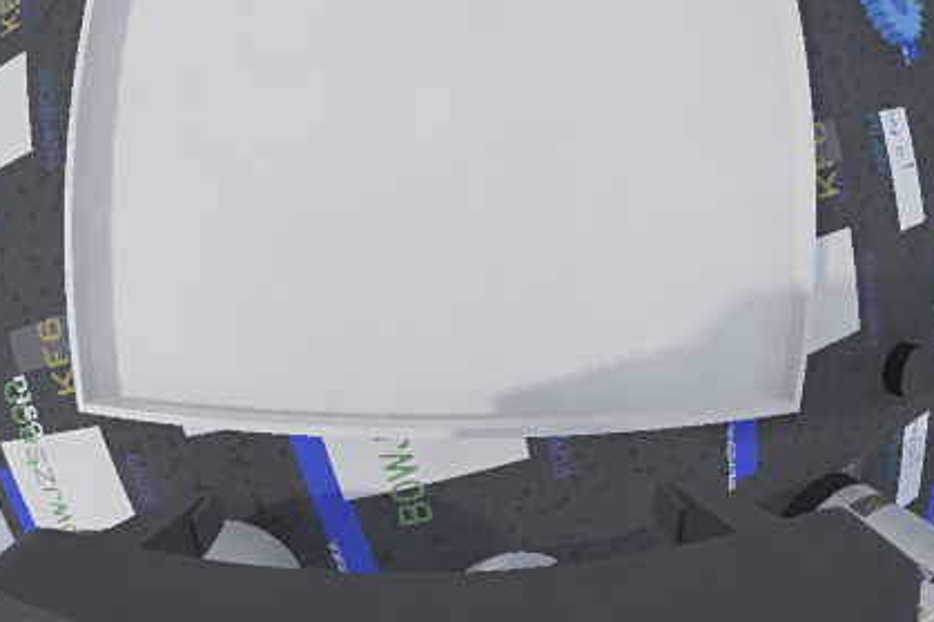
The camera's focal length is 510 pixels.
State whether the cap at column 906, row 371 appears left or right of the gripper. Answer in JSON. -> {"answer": "right"}
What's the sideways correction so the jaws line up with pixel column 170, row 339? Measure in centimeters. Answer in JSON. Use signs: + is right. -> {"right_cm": -9.2}
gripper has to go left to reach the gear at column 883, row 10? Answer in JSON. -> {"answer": false}
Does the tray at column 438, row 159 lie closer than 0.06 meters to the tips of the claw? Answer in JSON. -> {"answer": false}
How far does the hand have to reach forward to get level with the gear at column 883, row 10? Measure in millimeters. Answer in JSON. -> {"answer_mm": 57}
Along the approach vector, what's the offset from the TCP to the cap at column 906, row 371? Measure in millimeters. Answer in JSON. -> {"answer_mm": 48}
